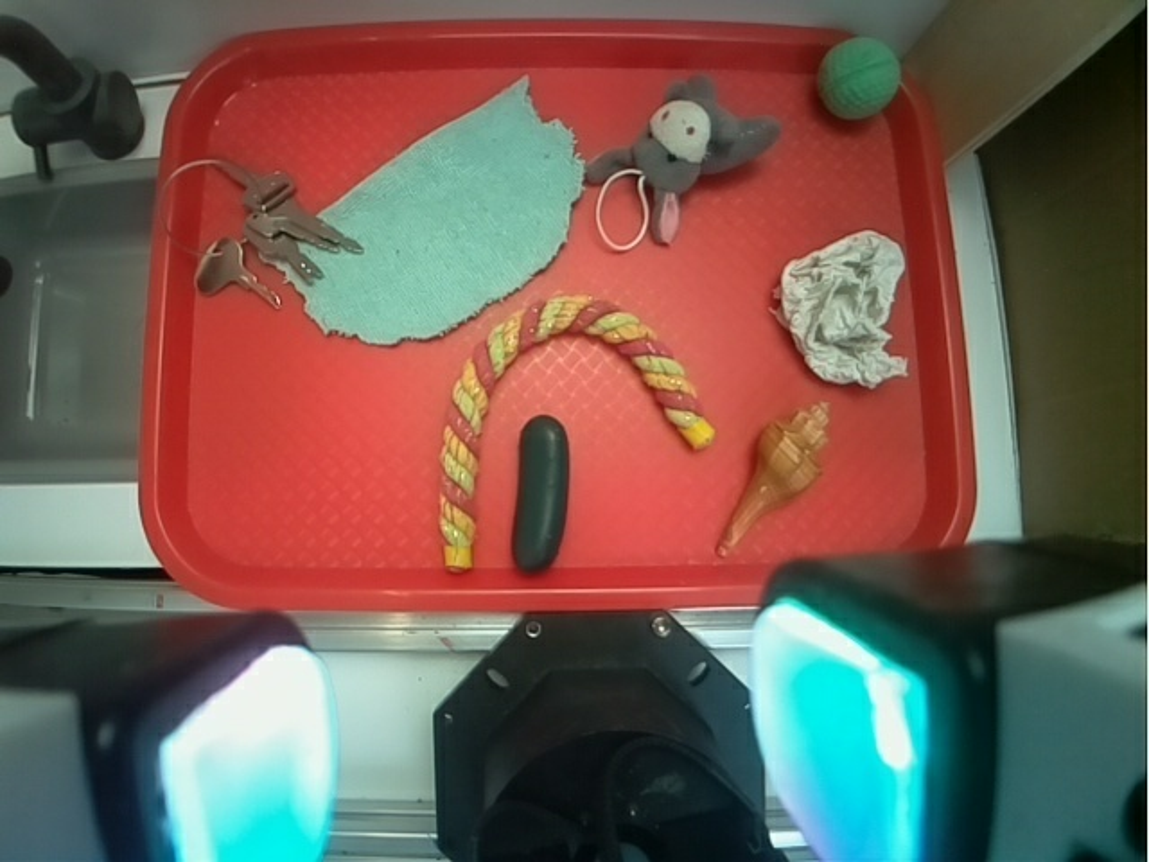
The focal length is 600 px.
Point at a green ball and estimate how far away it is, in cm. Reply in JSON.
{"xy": [860, 76], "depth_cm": 29.7}
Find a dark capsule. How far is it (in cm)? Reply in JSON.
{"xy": [539, 489], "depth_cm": 28.6}
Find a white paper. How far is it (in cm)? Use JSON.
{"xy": [846, 304], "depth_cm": 29.5}
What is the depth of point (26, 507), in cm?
30.7
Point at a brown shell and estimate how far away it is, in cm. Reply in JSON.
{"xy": [776, 478], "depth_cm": 28.3}
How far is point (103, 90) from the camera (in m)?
0.29
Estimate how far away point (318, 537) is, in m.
0.30
